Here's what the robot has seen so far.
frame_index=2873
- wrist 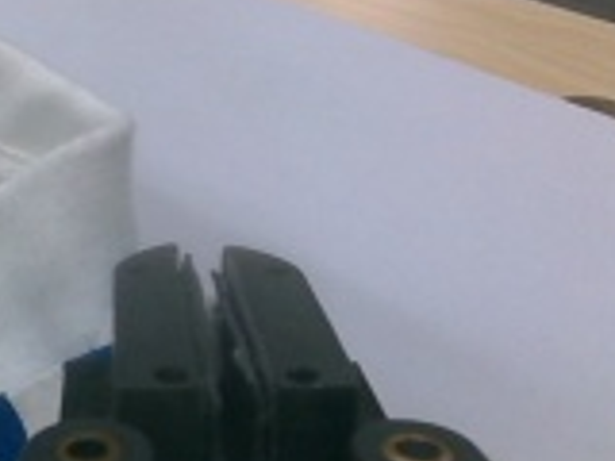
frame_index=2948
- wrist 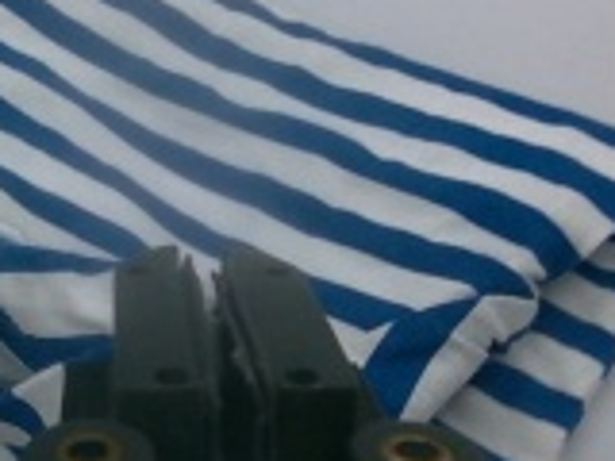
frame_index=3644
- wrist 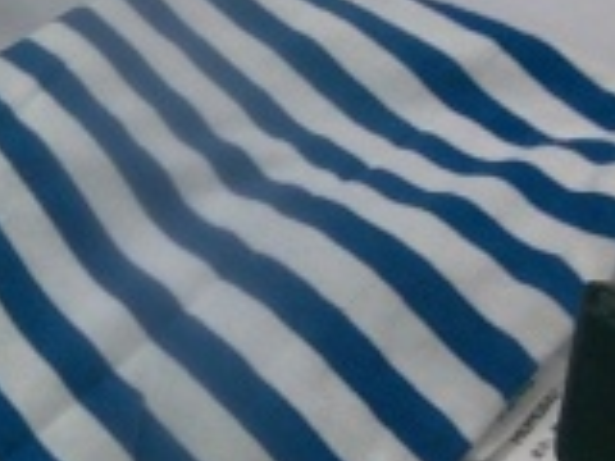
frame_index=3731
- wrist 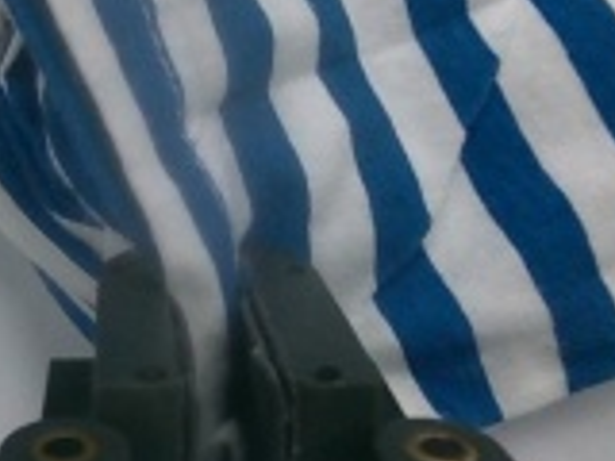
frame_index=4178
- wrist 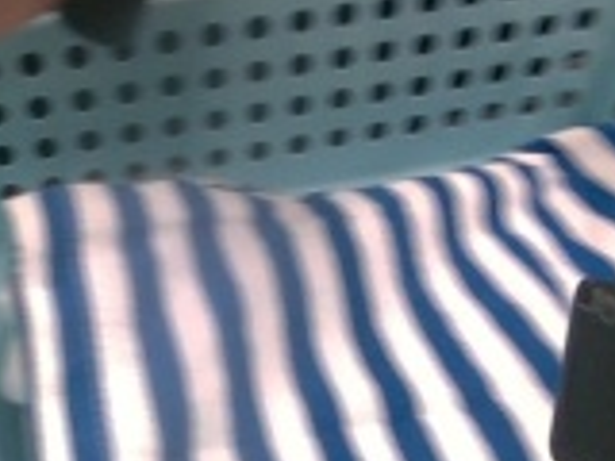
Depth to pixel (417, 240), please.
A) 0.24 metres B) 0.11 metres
A)
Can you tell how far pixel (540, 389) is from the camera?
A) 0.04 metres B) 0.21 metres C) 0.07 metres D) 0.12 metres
B)
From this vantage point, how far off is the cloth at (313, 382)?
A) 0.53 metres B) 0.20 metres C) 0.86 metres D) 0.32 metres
B)
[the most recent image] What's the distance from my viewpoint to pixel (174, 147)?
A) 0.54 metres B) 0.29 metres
B)
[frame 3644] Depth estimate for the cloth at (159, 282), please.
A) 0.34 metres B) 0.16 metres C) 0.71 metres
B)
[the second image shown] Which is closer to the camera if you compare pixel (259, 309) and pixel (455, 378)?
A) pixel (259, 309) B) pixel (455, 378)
A)
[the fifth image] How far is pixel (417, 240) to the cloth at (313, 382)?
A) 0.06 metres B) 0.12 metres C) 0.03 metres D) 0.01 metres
A)
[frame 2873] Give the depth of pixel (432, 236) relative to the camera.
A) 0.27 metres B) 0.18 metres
A)
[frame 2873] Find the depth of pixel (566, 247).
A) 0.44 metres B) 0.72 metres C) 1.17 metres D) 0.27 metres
D)
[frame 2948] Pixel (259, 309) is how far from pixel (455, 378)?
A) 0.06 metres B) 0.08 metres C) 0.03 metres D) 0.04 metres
B)
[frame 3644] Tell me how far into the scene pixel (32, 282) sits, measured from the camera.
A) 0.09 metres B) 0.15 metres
B)
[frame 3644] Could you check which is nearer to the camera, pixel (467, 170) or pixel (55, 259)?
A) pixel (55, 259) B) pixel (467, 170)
A)
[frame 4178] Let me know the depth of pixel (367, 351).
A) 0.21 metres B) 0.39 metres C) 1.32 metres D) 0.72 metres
A)
